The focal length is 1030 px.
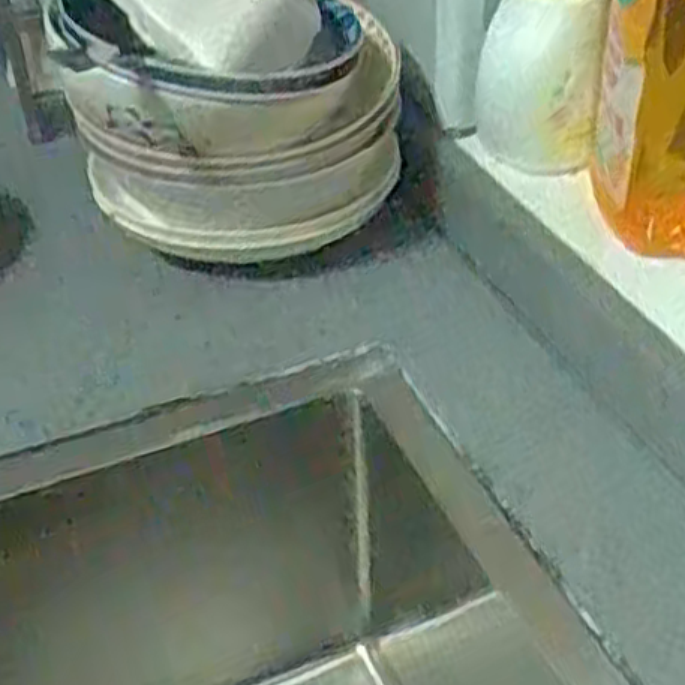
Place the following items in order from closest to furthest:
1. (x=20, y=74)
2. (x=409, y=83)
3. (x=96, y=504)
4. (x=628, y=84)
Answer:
(x=628, y=84), (x=96, y=504), (x=409, y=83), (x=20, y=74)

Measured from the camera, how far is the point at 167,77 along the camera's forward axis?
0.497 metres

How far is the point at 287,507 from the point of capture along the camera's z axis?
56.1 cm

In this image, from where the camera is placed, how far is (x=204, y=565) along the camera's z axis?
1.849 feet

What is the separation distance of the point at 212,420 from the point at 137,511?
2.54 inches

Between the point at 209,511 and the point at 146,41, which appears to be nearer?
the point at 146,41

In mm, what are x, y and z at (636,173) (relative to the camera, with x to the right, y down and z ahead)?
(139, -80, 479)

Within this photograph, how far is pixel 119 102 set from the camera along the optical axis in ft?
1.618

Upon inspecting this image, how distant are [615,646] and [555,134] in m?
0.284

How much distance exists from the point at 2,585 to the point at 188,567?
0.094 meters

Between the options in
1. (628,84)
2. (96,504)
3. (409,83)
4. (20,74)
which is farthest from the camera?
(20,74)

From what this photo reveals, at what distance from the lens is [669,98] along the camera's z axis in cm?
46.9

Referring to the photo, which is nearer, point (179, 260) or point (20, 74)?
point (179, 260)

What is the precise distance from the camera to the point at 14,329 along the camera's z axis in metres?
0.613

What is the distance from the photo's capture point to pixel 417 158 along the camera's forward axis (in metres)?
0.583

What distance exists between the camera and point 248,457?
20.69 inches

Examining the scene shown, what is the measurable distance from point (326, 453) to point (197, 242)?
0.460 feet

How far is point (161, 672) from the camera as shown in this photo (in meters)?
0.590

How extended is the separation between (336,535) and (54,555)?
0.151 meters

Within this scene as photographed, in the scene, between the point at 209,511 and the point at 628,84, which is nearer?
the point at 628,84

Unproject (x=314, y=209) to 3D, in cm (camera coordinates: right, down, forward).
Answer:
(-1.5, -7.2, 56.5)

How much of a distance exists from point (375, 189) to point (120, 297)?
0.164 metres

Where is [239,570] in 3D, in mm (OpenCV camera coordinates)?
(-57, 127, 573)
